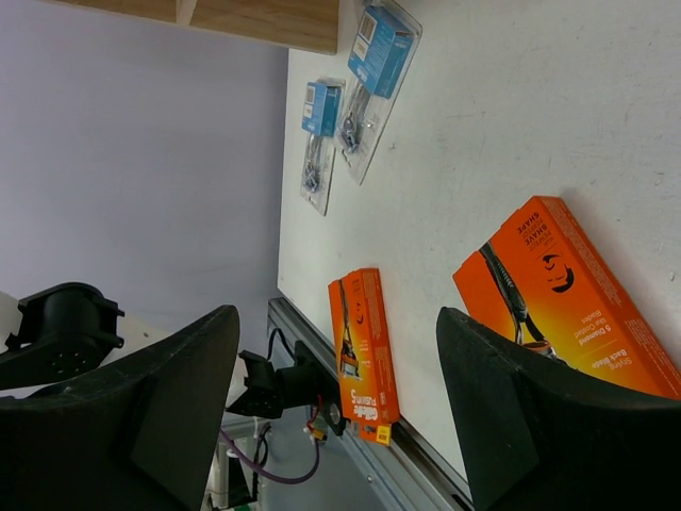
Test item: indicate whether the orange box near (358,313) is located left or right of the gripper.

right

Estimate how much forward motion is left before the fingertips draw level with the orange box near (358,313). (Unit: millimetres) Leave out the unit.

187

